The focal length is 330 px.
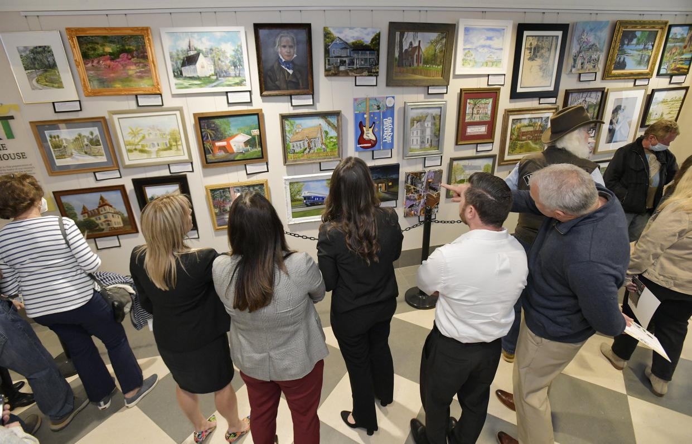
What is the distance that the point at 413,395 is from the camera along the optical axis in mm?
2598

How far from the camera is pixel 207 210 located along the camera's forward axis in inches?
141

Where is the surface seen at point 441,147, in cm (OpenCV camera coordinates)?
(112, -88, 384)

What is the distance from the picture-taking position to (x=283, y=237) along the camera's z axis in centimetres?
155

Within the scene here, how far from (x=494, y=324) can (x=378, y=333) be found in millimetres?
734

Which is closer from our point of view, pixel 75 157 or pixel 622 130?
pixel 75 157

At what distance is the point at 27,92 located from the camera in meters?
2.81

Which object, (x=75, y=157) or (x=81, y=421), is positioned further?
(x=75, y=157)

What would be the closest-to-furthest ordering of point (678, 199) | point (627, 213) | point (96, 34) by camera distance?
point (678, 199) → point (96, 34) → point (627, 213)

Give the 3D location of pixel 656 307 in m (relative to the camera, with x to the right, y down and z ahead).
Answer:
(2.09, 0.57, 2.19)

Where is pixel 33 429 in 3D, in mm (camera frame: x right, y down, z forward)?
(-2330, 1549, 2430)

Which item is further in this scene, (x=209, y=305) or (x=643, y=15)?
(x=643, y=15)

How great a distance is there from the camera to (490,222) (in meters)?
1.53

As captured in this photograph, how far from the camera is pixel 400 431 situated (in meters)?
2.33

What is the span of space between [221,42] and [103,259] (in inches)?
102

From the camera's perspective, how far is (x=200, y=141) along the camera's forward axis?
3.24 metres

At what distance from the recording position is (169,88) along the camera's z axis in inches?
120

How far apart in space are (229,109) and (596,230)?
3.09 metres

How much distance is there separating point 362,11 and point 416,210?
2264 mm

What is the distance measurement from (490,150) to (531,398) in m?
2.99

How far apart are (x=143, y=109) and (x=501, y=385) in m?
4.00

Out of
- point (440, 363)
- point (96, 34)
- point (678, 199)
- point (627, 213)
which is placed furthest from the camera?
point (627, 213)

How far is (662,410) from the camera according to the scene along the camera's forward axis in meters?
2.43
